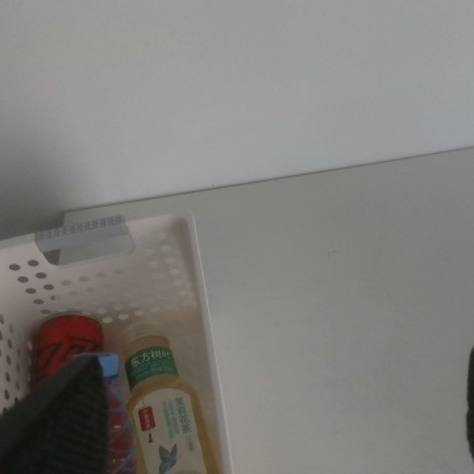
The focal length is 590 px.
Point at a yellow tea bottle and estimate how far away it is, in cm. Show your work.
Position in the image: (163, 414)
Endpoints: (127, 414), (197, 401)
Span in pixels = √((197 - 127)² + (414 - 401)²) = 71 px
Actual span ≈ 5.4 cm
Distance from the camera = focal length · actual span / span in pixels = 590 · 5.4 / 71 = 44.9 cm
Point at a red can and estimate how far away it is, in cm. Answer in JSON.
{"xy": [63, 345], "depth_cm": 51.0}
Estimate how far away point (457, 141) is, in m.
0.660
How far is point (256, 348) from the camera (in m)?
0.549
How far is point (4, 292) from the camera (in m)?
0.492
